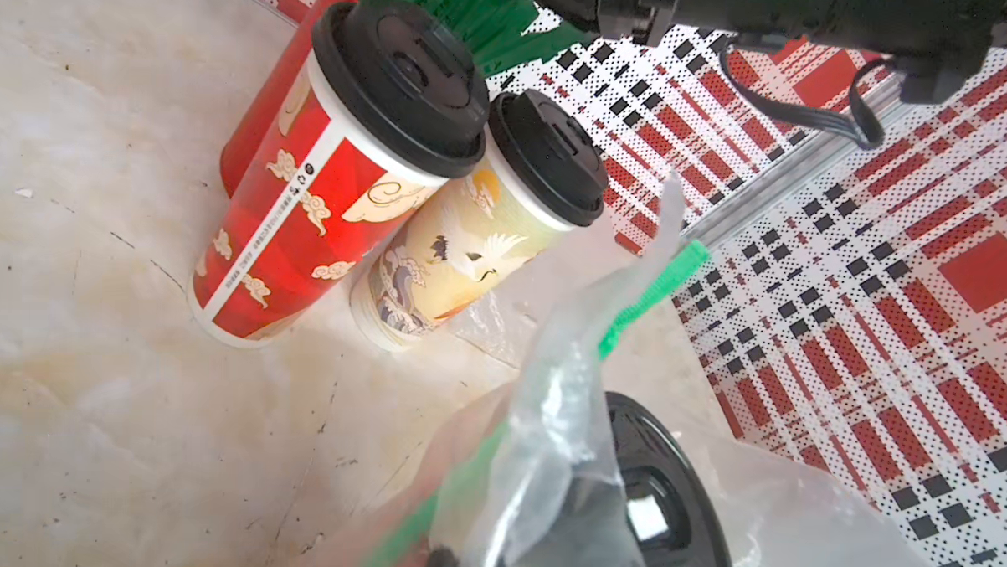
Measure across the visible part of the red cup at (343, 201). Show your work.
Physical size ≈ 17.2 cm
Endpoints: (279, 331), (434, 19)
Apparent size = √((434 − 279)² + (331 − 19)²) = 348 px
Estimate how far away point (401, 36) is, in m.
0.234
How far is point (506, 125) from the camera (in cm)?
30.3
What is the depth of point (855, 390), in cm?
71.8
